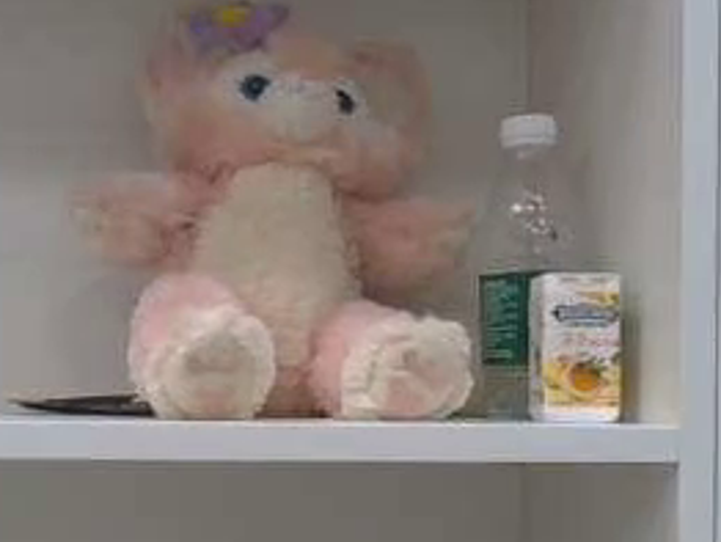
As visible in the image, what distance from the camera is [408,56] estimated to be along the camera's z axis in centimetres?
75.8

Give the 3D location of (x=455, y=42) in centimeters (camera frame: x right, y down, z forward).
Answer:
(6.5, -15.9, 79.1)

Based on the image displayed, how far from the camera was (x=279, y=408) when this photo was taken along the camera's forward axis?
610mm

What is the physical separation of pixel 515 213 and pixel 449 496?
224 mm

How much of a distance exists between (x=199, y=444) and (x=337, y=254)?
188 mm

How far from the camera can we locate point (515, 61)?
2.613 ft

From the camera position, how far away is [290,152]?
0.658 meters

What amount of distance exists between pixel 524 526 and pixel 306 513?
0.156 m

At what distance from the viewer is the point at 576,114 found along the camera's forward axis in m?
0.700

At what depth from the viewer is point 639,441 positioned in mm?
537

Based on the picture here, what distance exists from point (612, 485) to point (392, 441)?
0.168 meters

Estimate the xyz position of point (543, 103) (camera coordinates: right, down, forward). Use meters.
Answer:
(0.123, -0.112, 0.765)

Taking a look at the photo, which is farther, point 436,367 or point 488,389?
point 488,389

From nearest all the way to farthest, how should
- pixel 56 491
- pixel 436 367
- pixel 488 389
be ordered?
pixel 436 367
pixel 488 389
pixel 56 491

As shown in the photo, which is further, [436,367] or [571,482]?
[571,482]

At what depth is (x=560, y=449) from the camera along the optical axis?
0.530 metres

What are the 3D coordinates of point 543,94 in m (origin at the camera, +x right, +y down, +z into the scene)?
(0.123, -0.118, 0.766)

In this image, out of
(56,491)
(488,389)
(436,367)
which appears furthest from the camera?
(56,491)

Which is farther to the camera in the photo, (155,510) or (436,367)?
(155,510)

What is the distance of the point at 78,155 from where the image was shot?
2.422 feet

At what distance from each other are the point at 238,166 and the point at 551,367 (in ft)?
0.740

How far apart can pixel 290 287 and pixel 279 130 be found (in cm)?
10.1

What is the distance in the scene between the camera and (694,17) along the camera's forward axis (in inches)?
22.28
